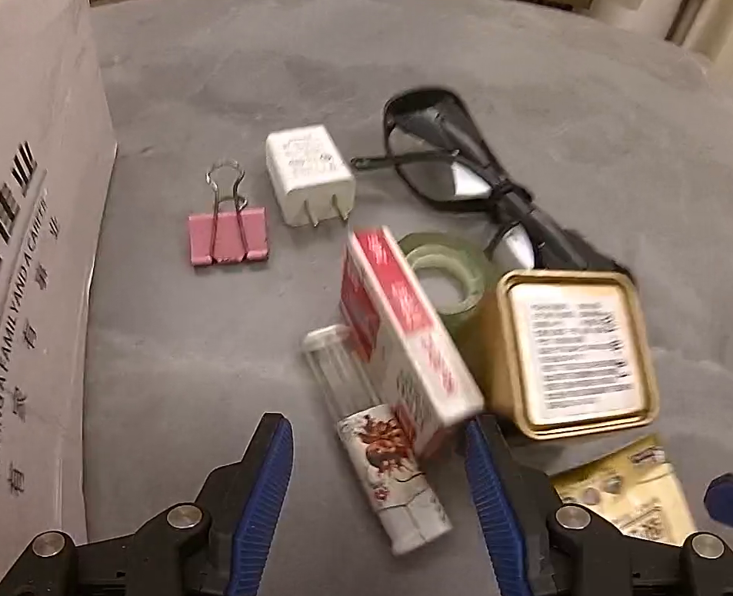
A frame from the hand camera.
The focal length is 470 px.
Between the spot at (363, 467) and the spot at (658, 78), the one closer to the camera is the spot at (363, 467).
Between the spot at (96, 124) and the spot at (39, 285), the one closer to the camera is the spot at (39, 285).
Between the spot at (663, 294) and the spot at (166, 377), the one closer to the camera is the spot at (166, 377).
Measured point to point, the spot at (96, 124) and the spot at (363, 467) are 0.188 m apart.
